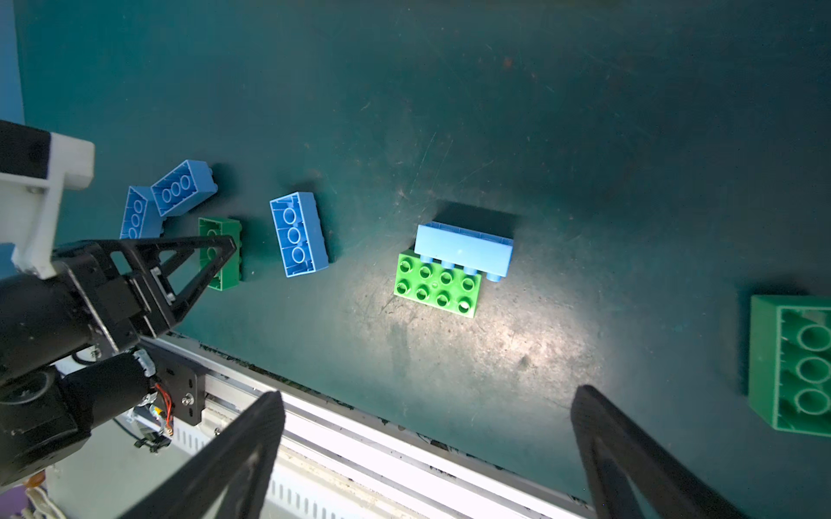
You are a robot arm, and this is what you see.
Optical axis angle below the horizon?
around 69 degrees

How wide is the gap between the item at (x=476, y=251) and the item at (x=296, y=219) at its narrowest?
around 88 millimetres

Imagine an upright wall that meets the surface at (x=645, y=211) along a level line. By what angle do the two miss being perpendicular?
around 0 degrees

